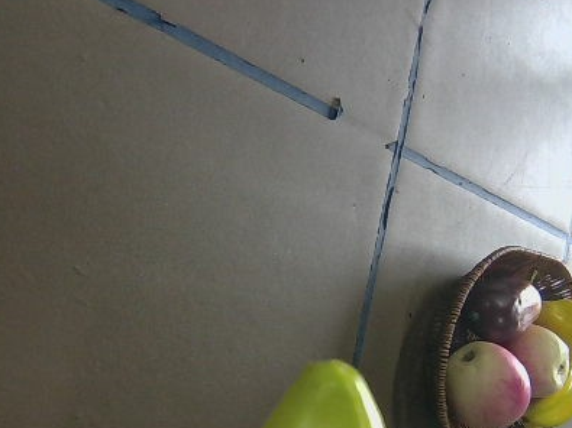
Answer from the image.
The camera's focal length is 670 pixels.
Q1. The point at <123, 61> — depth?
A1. 16.4 inches

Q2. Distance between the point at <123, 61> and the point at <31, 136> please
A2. 3.1 inches

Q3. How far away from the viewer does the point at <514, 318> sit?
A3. 26.4 inches

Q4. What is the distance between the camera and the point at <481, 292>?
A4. 26.6 inches

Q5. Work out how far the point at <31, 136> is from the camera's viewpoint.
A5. 14.8 inches

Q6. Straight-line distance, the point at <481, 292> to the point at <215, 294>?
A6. 12.4 inches

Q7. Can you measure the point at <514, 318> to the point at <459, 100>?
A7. 8.8 inches

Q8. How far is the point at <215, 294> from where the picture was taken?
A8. 18.8 inches

